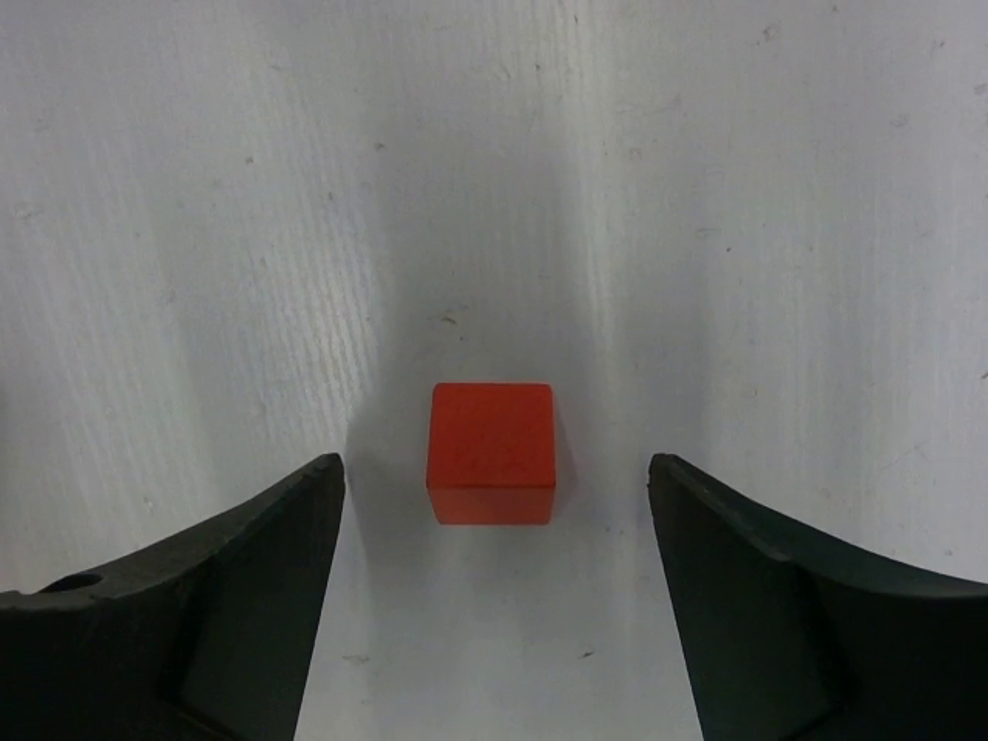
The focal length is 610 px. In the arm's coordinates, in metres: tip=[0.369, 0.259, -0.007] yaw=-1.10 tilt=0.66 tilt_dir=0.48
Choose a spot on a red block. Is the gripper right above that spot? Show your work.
Red block: at (491, 431)
Spot straight below the gripper: (500, 453)
Offset right in the picture ≈ -0.002 m
Offset up in the picture ≈ 0.007 m
Picture right, in the arm's axes = (cos(yaw), sin(yaw)) = (cos(-1.10), sin(-1.10)) = (0.454, -0.891)
Picture up, in the arm's axes = (-sin(yaw), cos(yaw)) = (0.891, 0.454)
Move = offset right · picture right + offset up · picture up = -0.002 · (0.454, -0.891) + 0.007 · (0.891, 0.454) = (0.005, 0.005) m
New position = tip + move = (0.369, 0.259) + (0.005, 0.005) = (0.374, 0.264) m
Distance to move = √(0.005² + 0.005²) = 0.007 m
Lined up (within 0.02 m)? 0.007 < 0.02, so yes
